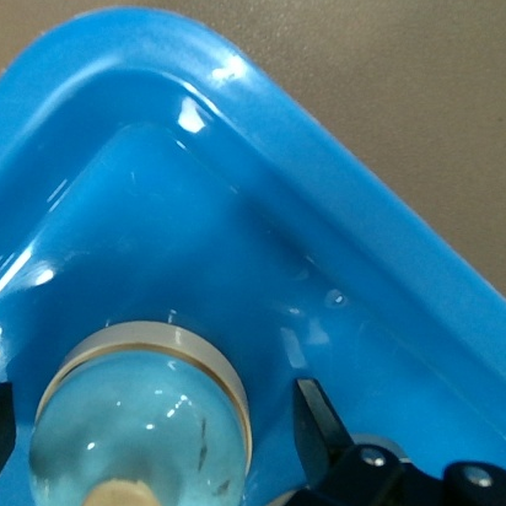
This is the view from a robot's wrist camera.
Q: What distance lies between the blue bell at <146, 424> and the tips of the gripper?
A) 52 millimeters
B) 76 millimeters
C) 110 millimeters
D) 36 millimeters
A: A)
